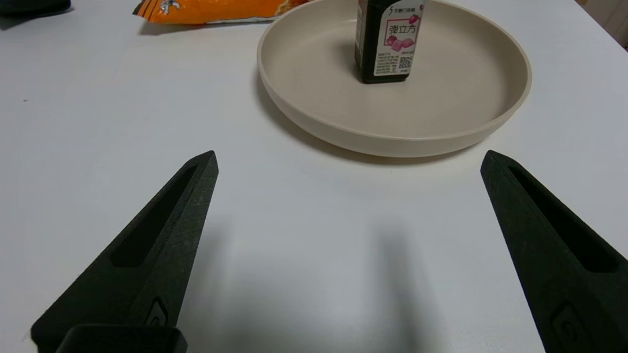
Would you say the box at (x=390, y=35) or the surface at (x=440, y=272) is farther from the camera? Answer in JSON.

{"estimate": "box at (x=390, y=35)"}

Does the plate at (x=321, y=83) sit beyond the 530mm mark from the camera? Answer in JSON.

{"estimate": false}

When you look at this photo, can you tell me which of the two, the surface at (x=311, y=247) or the surface at (x=116, y=77), is positioned farther away from the camera that took it? Answer in JSON.

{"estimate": "surface at (x=116, y=77)"}

depth check: the surface at (x=181, y=34) vs the surface at (x=358, y=103), which is farther
Answer in JSON.

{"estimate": "surface at (x=181, y=34)"}

